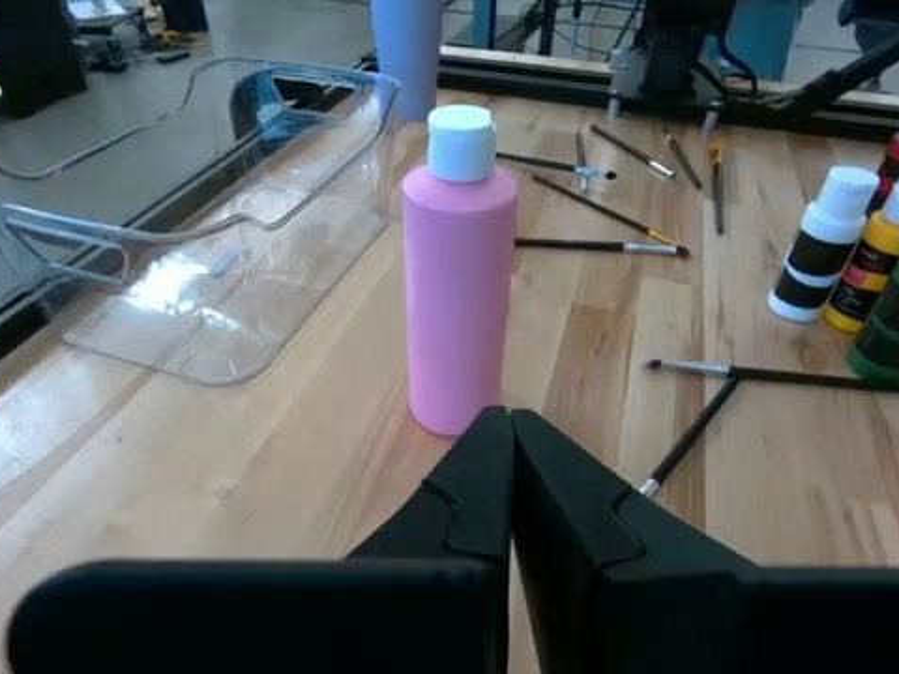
The lone tall pink bottle at pixel (459, 278) lies roughly 15.9 centimetres from the fingertips.
